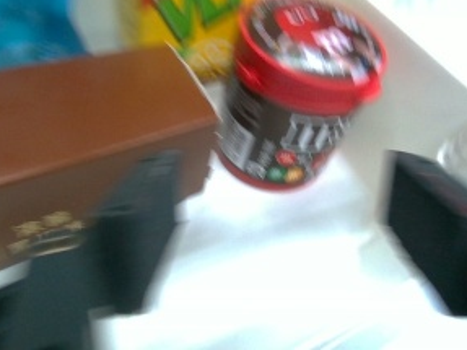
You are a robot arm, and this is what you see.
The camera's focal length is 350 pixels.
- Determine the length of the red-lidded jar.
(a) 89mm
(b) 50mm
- a
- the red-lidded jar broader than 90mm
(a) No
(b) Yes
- a
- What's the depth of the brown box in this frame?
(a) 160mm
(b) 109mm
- b
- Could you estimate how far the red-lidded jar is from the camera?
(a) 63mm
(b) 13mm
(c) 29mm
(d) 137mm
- d
